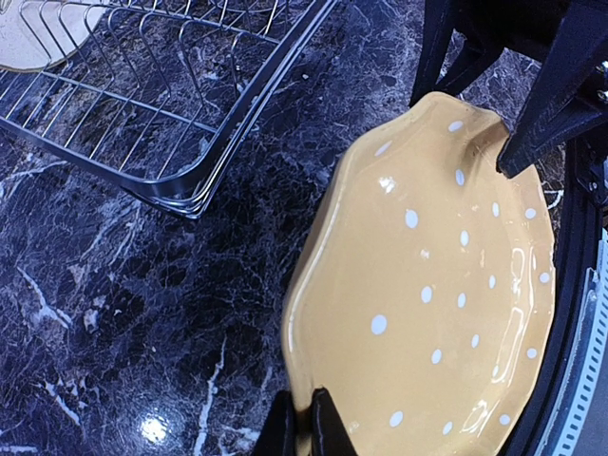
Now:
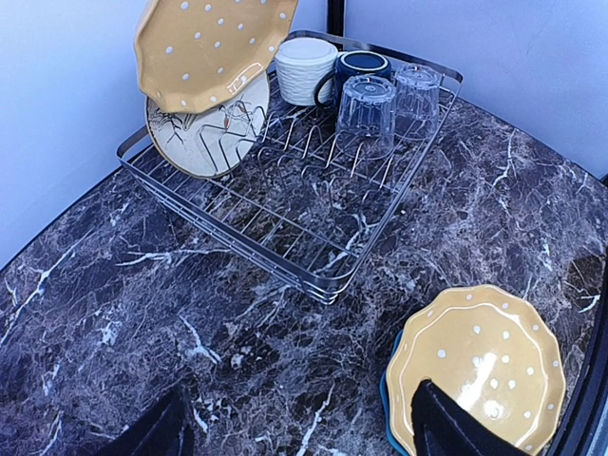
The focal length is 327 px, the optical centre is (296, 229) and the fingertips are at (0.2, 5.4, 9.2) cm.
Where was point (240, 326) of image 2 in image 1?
[88, 267]
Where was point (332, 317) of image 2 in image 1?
[211, 235]
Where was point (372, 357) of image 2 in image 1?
[277, 289]
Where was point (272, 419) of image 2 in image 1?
[152, 398]
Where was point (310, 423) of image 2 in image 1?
[203, 397]
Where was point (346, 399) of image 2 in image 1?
[247, 356]
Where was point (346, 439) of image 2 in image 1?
[258, 413]
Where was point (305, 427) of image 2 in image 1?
[198, 404]
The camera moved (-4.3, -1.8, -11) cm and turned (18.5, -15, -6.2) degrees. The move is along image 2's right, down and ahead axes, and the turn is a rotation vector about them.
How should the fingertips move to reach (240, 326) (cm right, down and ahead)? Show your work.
Same point in image 1: (88, 267)
Lens distortion: too large to triangulate
Depth by eye ≈ 32.8 cm
Right of the camera ≈ -5.8 cm
Down from the camera ≈ 10.1 cm
From the fingertips = (right, down, depth) − fingertips = (-5.8, 10.1, 32.8) − (0.2, 5.4, 9.2) = (-6.0, 4.7, 23.6) cm
Is that point where the fingertips would close? no
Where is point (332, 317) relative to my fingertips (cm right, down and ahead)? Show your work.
Same point in image 1: (211, 235)
Lens distortion: too large to triangulate
Depth by eye ≈ 32.8 cm
Right of the camera ≈ 3.8 cm
Down from the camera ≈ 9.1 cm
From the fingertips = (right, down, depth) − fingertips = (3.8, 9.1, 32.8) − (0.2, 5.4, 9.2) = (3.6, 3.7, 23.6) cm
Is that point where the fingertips would close? no
